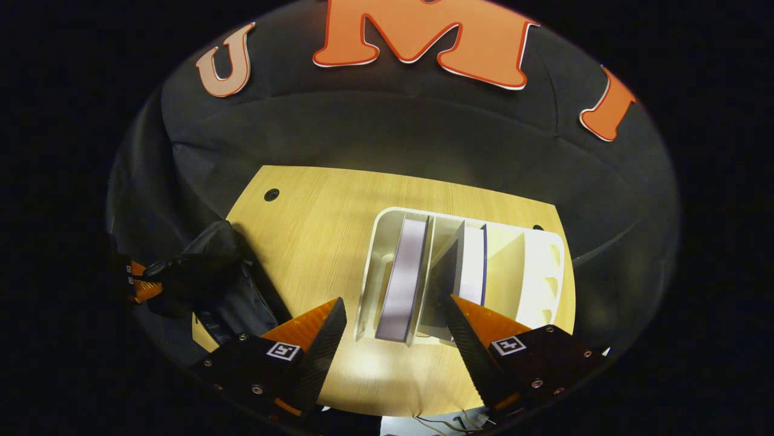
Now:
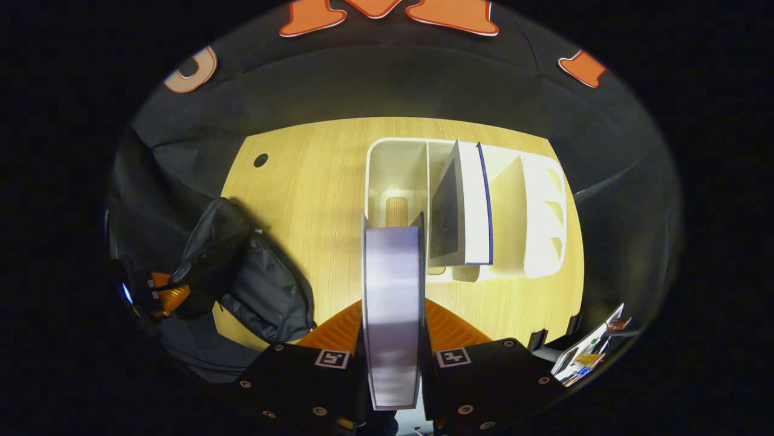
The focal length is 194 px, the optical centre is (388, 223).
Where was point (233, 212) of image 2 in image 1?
[230, 238]
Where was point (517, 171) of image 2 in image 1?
[519, 248]
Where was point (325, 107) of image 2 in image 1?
[344, 156]
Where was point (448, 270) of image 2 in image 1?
[435, 336]
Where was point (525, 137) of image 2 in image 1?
[532, 205]
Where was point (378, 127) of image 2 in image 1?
[390, 185]
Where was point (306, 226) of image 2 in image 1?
[303, 273]
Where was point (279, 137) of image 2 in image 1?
[293, 175]
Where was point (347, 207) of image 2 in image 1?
[348, 263]
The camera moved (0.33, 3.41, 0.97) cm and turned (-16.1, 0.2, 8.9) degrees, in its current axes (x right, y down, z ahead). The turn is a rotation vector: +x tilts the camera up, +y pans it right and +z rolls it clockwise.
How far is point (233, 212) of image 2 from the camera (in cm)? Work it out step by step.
Match in image 1: (230, 238)
Lens distortion: too large to triangulate
Estimated depth ≈ 35.8 cm
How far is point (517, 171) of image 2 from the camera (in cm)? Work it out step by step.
Match in image 1: (519, 248)
Lens distortion: too large to triangulate
Estimated depth ≈ 26.4 cm
